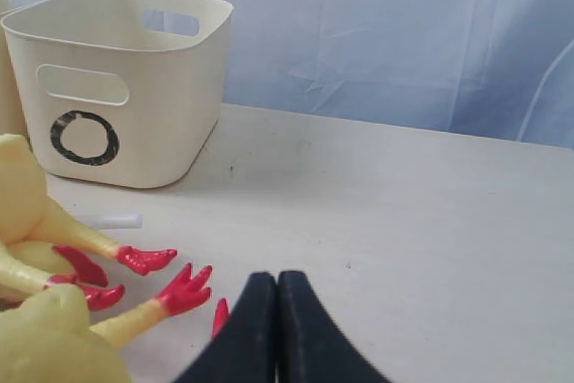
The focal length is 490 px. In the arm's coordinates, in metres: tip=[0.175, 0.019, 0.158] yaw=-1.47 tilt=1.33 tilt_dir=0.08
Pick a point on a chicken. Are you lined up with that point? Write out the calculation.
Chicken: at (20, 245)
Where the gripper would land if it went straight down: below the picture
Offset right in the picture ~ -0.150 m
Offset up in the picture ~ 0.159 m
Picture right, in the arm's axes = (cos(yaw), sin(yaw)) = (cos(-1.47), sin(-1.47)) = (0.101, -0.995)
Picture up, in the arm's axes = (-sin(yaw), cos(yaw)) = (0.995, 0.101)
Move = offset right * picture right + offset up * picture up = -0.150 * (0.101, -0.995) + 0.159 * (0.995, 0.101) = (0.143, 0.165) m
New position = tip + move = (0.175, 0.019) + (0.143, 0.165) = (0.318, 0.184) m
Distance to move = sqrt(0.143**2 + 0.165**2) = 0.218 m
Lined up (within 0.02 m)? 0.218 >= 0.02, so no
